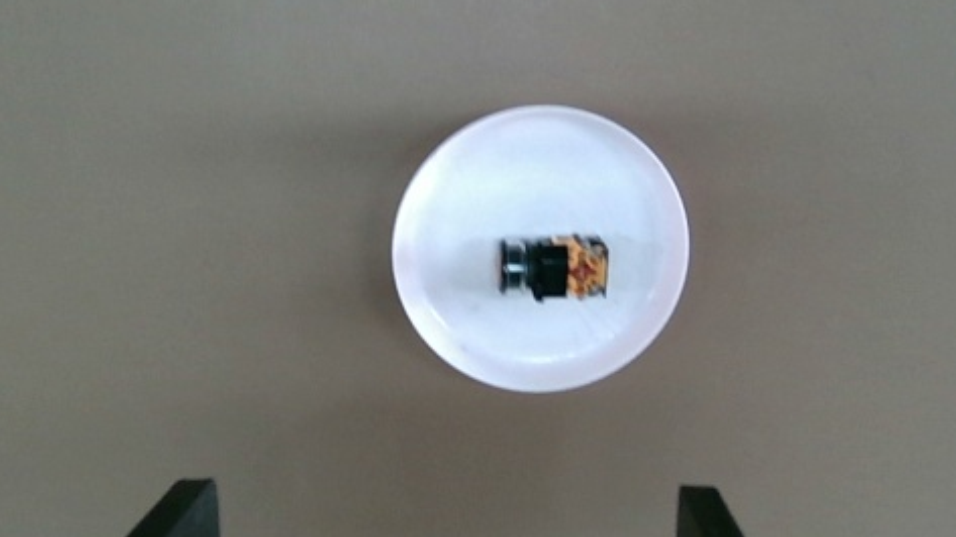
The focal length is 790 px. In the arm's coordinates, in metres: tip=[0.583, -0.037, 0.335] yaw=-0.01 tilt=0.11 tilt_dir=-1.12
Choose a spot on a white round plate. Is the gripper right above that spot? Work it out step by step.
White round plate: at (530, 172)
Where the gripper would land: (455, 201)
Gap right in the picture ≈ 0.047 m
Gap up in the picture ≈ 0.017 m
Picture right, in the arm's axes = (cos(yaw), sin(yaw)) = (cos(-0.01), sin(-0.01)) = (1.000, -0.010)
Picture up, in the arm's axes = (-sin(yaw), cos(yaw)) = (0.010, 1.000)
Move = gap right · picture right + gap up · picture up = 0.047 · (1.000, -0.010) + 0.017 · (0.010, 1.000) = (0.047, 0.017) m
Target = tip + move = (0.583, -0.037) + (0.047, 0.017) = (0.630, -0.020) m
Distance to move = √(0.047² + 0.017²) = 0.050 m
Lined up (within 0.02 m)? 0.050 ≥ 0.02, so no
